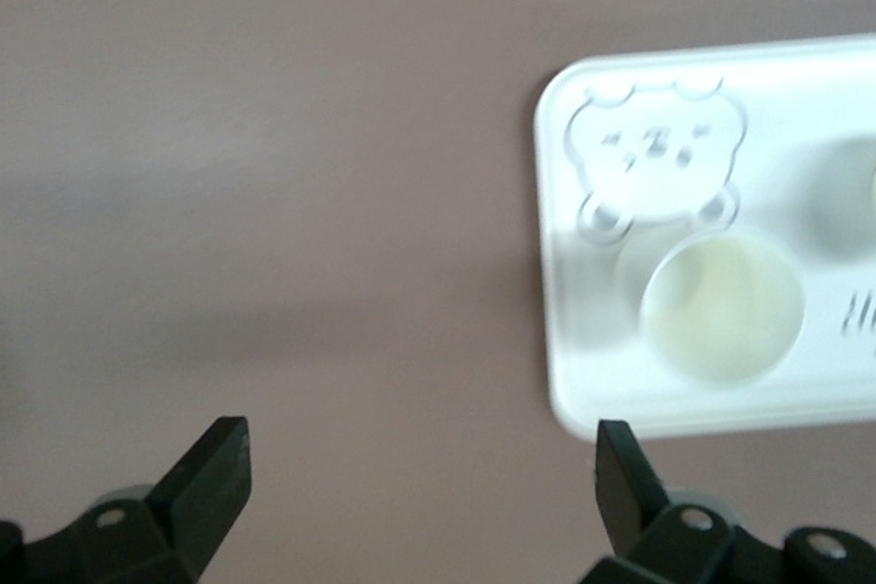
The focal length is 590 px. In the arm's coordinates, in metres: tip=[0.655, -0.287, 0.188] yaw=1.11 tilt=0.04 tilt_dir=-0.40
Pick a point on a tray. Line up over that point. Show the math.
Tray: pixel (578, 314)
Where the gripper would land: (441, 292)
Gap right in the picture ~ 0.081 m
Gap up in the picture ~ -0.015 m
Picture right, in the arm's axes = (cos(yaw), sin(yaw)) = (cos(1.11), sin(1.11)) = (0.445, 0.896)
Picture up, in the arm's axes = (-sin(yaw), cos(yaw)) = (-0.896, 0.445)
Move = gap right * picture right + gap up * picture up = 0.081 * (0.445, 0.896) + (-0.015) * (-0.896, 0.445) = (0.049, 0.066) m
Target = tip + move = (0.655, -0.287) + (0.049, 0.066) = (0.704, -0.221) m
Distance to move = sqrt(0.049**2 + 0.066**2) = 0.082 m
Lined up to begin with (within 0.02 m)? 0.082 >= 0.02, so no
